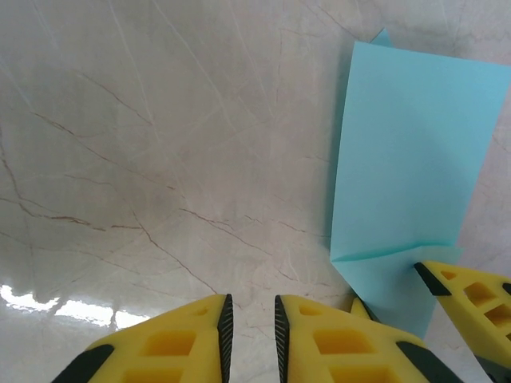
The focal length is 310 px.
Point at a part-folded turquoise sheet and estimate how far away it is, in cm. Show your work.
Pixel: (421, 111)
Opposite edges: (363, 299), (434, 55)
Span in the image = √((434 - 363)² + (299 - 55)²) = 254 px
Real span ≈ 13.0 cm
Distance from the camera = focal length × real span / span in the image = 310 × 13.0 / 254 = 15.9 cm
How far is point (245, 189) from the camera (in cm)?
12.9
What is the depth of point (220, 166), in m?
0.121
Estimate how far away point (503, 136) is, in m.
0.224
